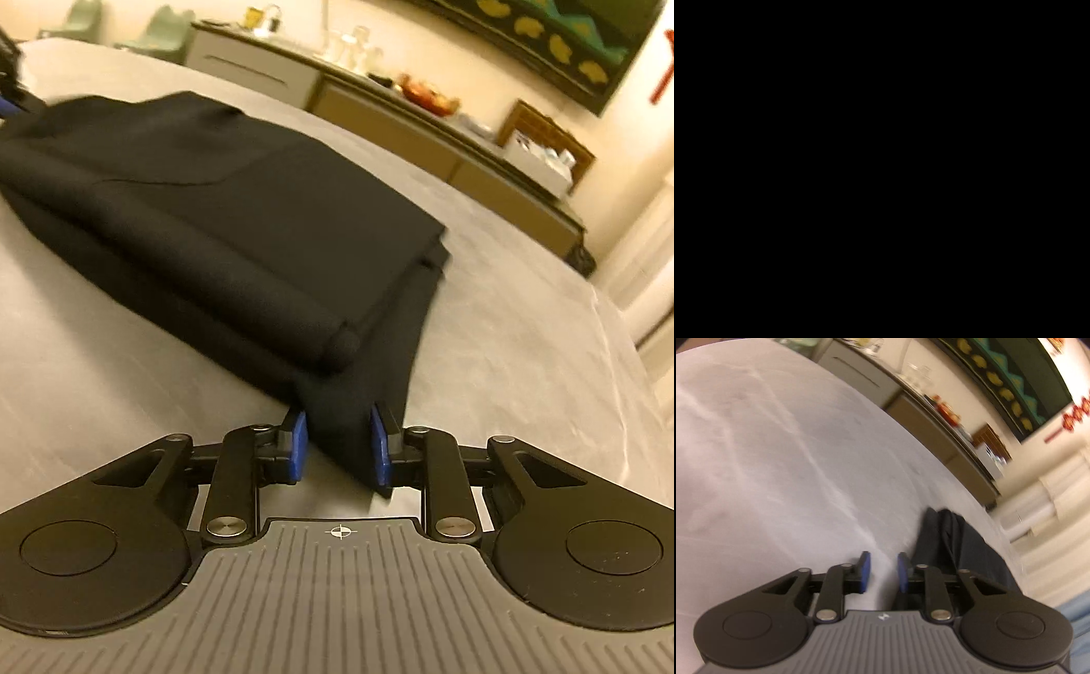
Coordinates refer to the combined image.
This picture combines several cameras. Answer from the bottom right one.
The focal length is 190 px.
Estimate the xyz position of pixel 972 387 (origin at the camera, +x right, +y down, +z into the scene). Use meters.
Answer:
(0.649, -0.927, 1.104)

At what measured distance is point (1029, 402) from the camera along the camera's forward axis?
980mm

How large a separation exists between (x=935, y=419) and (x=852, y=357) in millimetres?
669

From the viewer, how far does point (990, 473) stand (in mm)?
1299

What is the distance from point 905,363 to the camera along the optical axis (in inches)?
42.43

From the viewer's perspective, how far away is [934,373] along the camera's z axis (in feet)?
3.602

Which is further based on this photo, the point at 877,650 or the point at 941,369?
the point at 941,369

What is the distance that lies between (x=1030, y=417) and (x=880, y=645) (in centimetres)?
173.0

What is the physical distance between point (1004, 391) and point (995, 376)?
5.31 inches

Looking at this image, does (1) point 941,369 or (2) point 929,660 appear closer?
(2) point 929,660

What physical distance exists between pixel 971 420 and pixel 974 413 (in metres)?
0.066

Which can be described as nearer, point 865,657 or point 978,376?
point 865,657

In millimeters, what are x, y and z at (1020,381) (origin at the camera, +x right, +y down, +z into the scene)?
(993, -964, 888)

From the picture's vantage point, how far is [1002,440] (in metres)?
1.332

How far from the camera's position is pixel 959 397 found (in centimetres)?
119.2

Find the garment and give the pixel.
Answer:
(956, 544)

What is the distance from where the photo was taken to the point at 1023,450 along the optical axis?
1.323 m

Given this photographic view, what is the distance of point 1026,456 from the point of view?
4.432 ft
